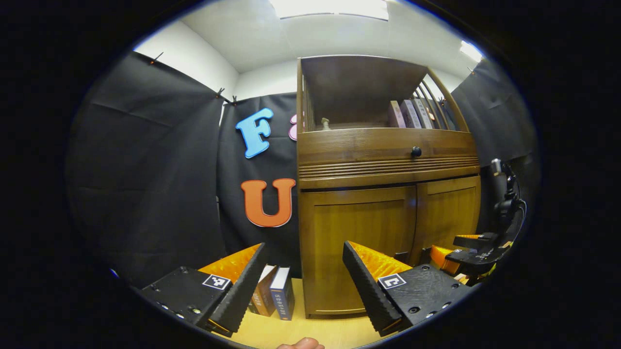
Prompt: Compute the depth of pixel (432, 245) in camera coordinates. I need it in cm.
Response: approx. 26.0 cm

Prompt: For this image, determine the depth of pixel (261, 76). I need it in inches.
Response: approx. 50.9 in

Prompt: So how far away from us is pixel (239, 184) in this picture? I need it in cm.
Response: approx. 81.5 cm

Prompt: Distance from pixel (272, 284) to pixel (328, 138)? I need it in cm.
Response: approx. 46.5 cm

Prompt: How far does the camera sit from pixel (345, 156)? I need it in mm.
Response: approx. 314 mm

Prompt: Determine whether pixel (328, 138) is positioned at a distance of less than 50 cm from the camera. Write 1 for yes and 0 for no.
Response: 1

